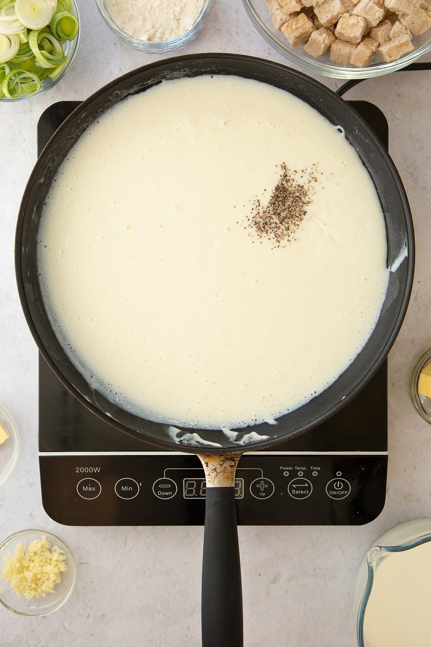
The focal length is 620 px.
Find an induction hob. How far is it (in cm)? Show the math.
Location: (176, 479)
Edges: (41, 447), (386, 457)
Apparent size = √((386 - 41)² + (457 - 447)²) = 345 px
True size ≈ 28.4 cm
Distance from the camera = focal length · true size / apparent size = 620 · 28.4 / 345 = 51.0 cm
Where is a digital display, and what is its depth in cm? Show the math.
Location: (202, 487)
Edges: (183, 488), (243, 488)
Apparent size = 243 - 183 = 60 px
True size ≈ 5.0 cm
Distance from the camera = focal length · true size / apparent size = 620 · 5.0 / 60 = 51.7 cm
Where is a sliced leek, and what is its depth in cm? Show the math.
Location: (43, 52)
Edges: (34, 30), (57, 66)
Apparent size = √((57 - 34)² + (66 - 30)²) = 43 px
True size ≈ 3.2 cm
Distance from the camera = focal length · true size / apparent size = 620 · 3.2 / 43 = 46.1 cm
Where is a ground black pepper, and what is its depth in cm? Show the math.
Location: (283, 206)
Edges: (260, 241), (313, 164)
Apparent size = √((313 - 260)² + (241 - 164)²) = 93 px
True size ≈ 7.1 cm
Distance from the camera = focal length · true size / apparent size = 620 · 7.1 / 93 = 47.3 cm
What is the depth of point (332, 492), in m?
0.512
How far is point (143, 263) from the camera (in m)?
0.474
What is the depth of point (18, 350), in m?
0.527
